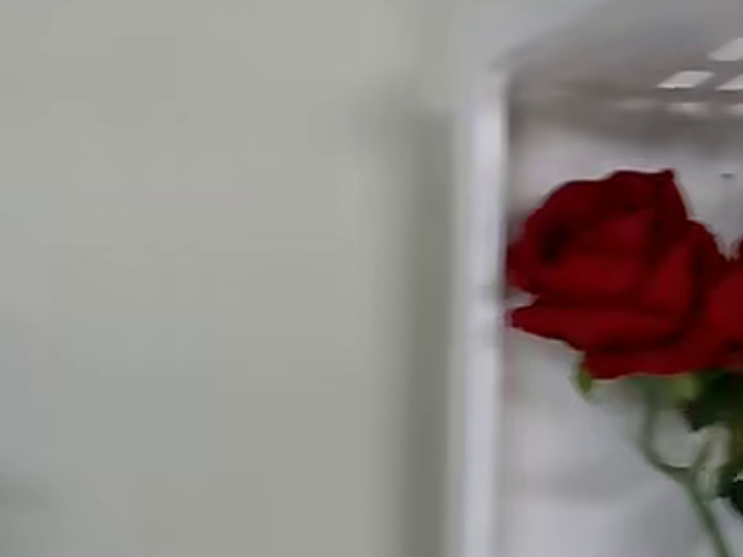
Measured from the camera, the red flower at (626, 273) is 0.263 meters away.
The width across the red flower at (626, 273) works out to 0.075 meters.
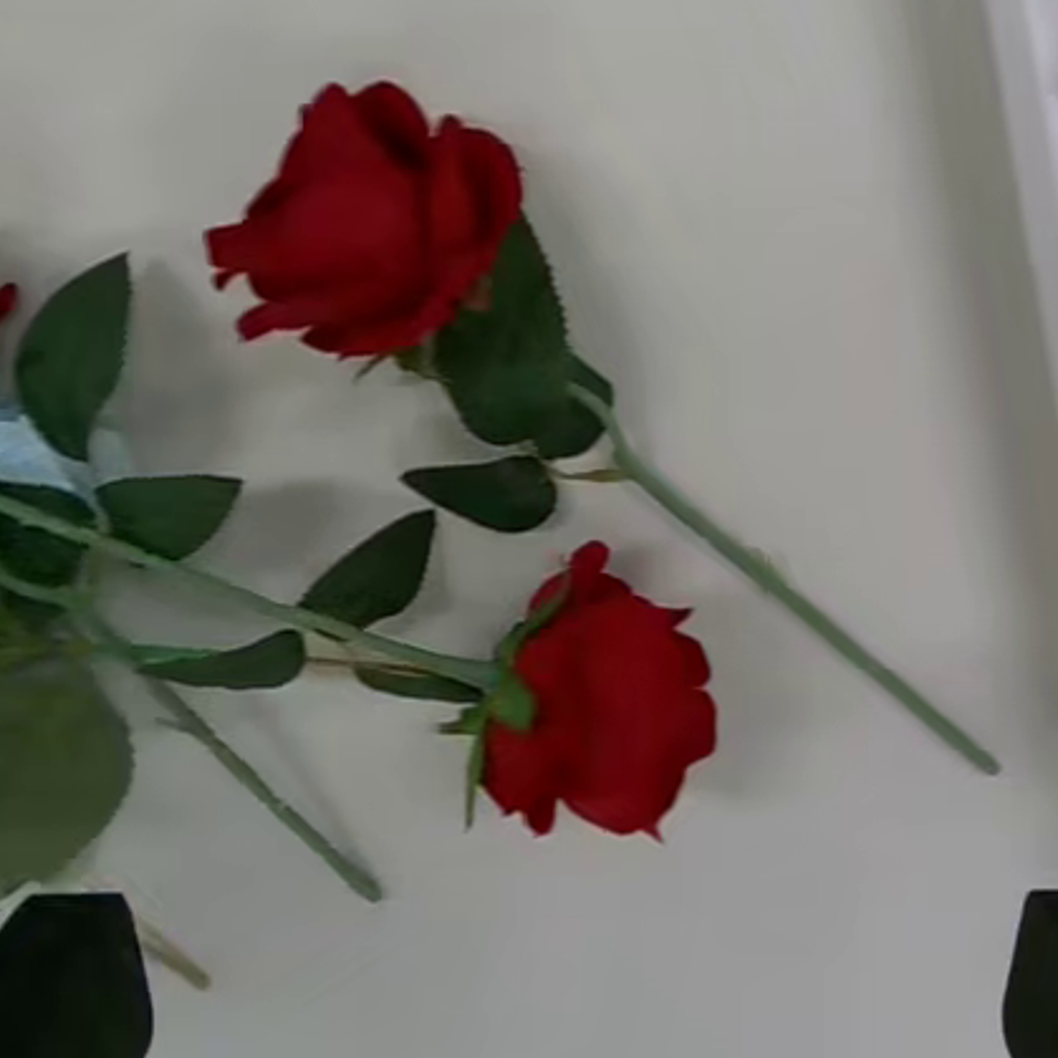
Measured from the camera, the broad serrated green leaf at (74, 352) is 0.318 meters away.
